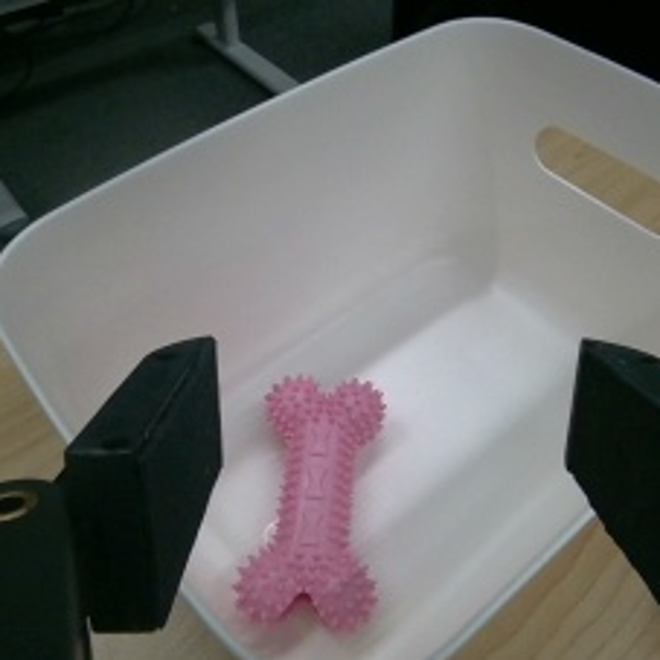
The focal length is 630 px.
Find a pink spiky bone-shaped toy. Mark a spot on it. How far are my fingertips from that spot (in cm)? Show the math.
Where the fingertips would meet: pixel (388, 391), depth ≈ 11.4 cm
Pink spiky bone-shaped toy: pixel (306, 565), depth ≈ 25.6 cm
Ahead = object depth - fingertip depth = 25.6 - 11.4 = 14.2 cm
Right of the fingertips ≈ -2.1 cm
Down from the fingertips ≈ 8.0 cm
Total distance = √(ahead² + right² + down²) = √(14.2² + (-2.1)² + 8.0²) = 16.4 cm
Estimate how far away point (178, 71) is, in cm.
175.0
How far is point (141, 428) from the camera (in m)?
0.07
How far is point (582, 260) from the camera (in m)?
0.33
